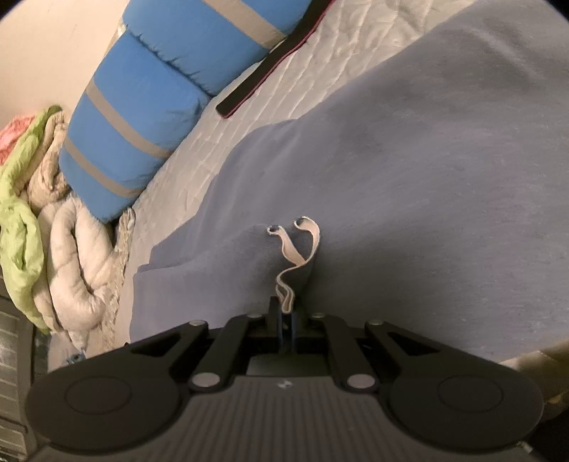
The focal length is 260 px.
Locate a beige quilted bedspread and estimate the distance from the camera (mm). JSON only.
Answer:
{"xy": [199, 160], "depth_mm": 410}

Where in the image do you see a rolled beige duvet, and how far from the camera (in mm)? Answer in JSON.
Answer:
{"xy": [75, 256], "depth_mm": 651}

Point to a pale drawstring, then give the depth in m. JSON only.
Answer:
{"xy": [291, 251], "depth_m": 0.155}

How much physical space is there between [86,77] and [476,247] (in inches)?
47.15

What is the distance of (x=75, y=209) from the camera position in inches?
26.43

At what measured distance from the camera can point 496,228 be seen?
0.284 ft

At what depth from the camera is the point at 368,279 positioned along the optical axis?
0.13 meters

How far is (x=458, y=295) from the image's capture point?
94mm

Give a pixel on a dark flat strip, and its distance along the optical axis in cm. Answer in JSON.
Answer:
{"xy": [270, 68], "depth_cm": 33.6}

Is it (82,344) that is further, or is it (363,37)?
(82,344)

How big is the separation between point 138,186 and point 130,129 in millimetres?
195

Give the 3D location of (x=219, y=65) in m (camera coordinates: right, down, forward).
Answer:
(-0.116, -0.324, 0.401)

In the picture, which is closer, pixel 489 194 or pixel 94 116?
pixel 489 194

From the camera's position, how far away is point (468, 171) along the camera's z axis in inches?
3.90

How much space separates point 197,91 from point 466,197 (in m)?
0.54

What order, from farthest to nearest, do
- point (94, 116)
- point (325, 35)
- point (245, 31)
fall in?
1. point (94, 116)
2. point (245, 31)
3. point (325, 35)

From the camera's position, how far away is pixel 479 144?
0.310 feet

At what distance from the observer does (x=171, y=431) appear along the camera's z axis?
0.122 feet

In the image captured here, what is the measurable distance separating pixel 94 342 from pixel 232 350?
975mm

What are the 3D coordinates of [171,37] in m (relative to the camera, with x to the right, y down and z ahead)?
(-0.206, -0.379, 0.350)

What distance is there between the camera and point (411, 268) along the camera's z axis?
11.5cm
